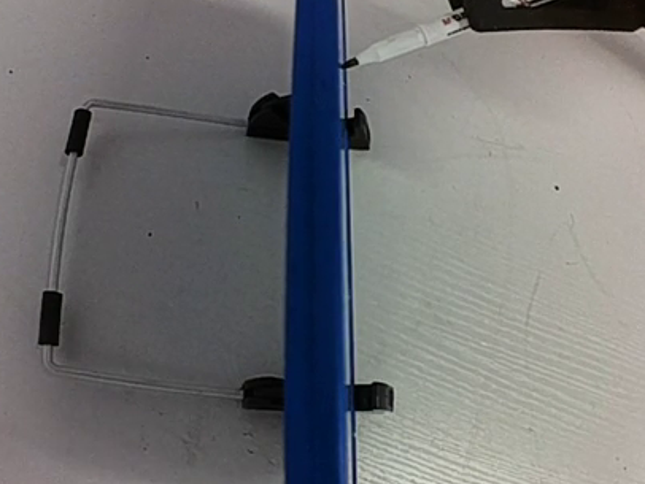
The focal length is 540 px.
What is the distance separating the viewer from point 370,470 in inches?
10.01

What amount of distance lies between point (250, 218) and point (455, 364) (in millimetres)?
139

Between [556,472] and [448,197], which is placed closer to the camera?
[556,472]

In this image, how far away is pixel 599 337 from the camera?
31.5 centimetres

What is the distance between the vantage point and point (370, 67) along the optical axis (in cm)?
36.1

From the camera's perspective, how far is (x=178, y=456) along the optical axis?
0.24 meters

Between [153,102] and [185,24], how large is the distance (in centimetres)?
7.1

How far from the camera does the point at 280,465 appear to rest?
0.25m

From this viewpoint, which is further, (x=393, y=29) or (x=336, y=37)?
(x=393, y=29)

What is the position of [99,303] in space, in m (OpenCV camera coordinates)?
(-0.113, 0.031, 0.258)

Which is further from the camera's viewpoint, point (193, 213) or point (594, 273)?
point (594, 273)

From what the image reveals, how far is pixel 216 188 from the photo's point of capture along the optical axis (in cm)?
29.8

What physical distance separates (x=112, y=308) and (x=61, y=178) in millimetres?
83

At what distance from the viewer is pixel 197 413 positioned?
24.8 cm

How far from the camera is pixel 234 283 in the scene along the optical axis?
0.28 m

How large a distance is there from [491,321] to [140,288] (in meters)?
0.20

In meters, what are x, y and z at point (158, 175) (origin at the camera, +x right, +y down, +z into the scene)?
(-0.092, -0.038, 0.293)
